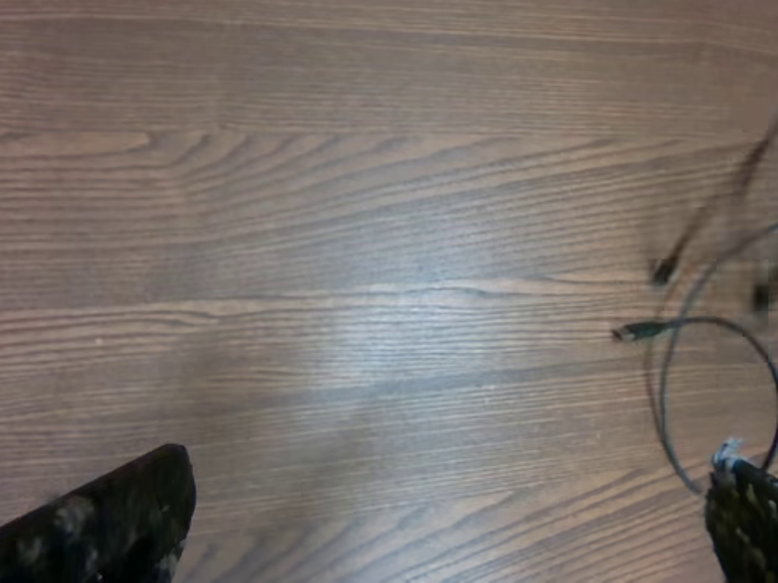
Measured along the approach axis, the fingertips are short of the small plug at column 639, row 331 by 316 millimeters.
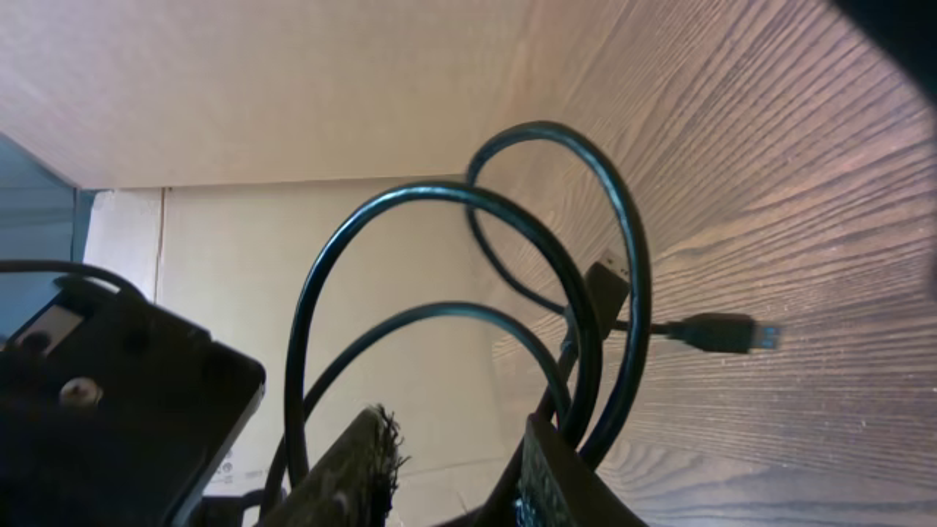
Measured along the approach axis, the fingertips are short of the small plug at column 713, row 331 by 223 millimeters.
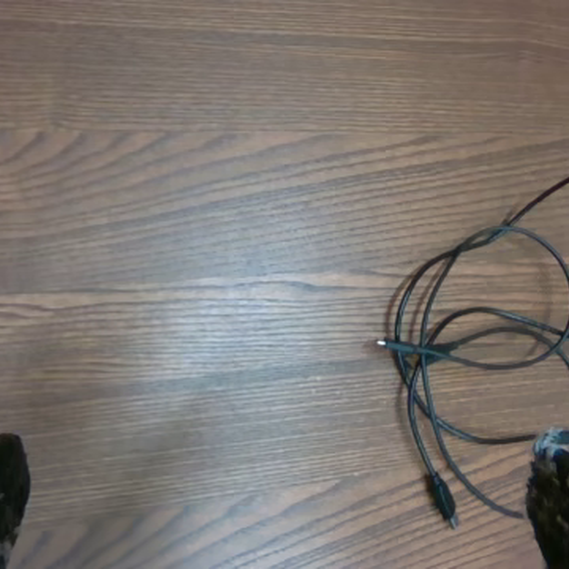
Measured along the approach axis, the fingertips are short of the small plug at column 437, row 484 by 228 millimeters.
